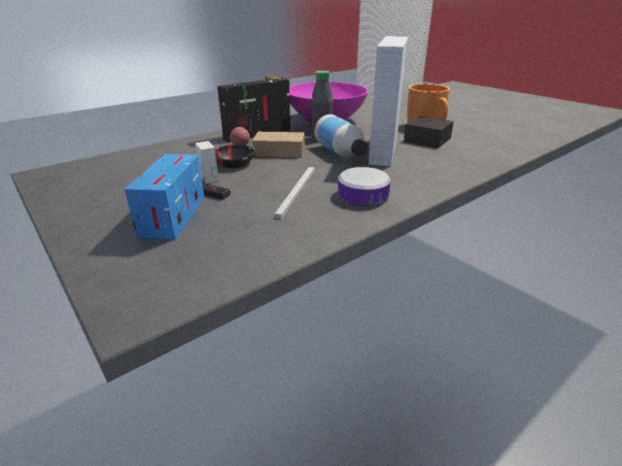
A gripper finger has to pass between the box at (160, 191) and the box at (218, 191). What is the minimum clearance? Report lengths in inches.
0.3
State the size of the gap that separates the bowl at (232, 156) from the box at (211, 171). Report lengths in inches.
0.8
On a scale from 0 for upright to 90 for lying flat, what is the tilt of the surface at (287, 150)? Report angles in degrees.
0
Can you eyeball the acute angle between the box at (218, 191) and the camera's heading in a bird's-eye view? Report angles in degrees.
63
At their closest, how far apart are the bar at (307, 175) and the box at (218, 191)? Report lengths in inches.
3.9
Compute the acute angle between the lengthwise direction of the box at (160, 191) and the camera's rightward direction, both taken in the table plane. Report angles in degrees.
85
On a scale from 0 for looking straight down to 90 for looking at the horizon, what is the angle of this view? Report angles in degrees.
59
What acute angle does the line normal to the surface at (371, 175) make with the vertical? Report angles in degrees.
0
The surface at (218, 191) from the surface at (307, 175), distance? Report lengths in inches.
6.5
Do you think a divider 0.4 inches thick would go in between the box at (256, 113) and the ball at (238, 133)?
Yes
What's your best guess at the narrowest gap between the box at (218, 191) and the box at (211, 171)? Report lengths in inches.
0.8
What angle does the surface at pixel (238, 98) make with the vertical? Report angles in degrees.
0
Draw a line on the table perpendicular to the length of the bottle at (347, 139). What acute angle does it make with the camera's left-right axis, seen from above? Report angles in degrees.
26
